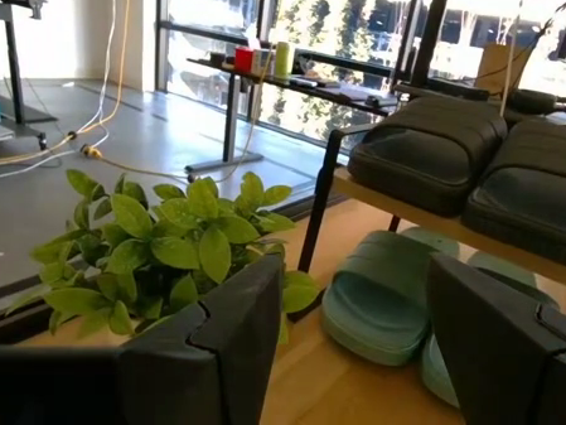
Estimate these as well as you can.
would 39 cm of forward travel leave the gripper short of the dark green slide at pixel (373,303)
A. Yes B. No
B. No
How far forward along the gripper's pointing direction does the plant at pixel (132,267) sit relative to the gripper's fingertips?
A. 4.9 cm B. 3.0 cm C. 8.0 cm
C. 8.0 cm
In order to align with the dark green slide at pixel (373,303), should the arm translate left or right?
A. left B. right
B. right
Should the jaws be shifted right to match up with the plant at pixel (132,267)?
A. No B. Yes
A. No
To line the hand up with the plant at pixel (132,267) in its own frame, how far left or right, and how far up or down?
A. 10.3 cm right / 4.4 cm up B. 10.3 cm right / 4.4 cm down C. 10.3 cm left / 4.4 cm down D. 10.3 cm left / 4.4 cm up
C. 10.3 cm left / 4.4 cm down
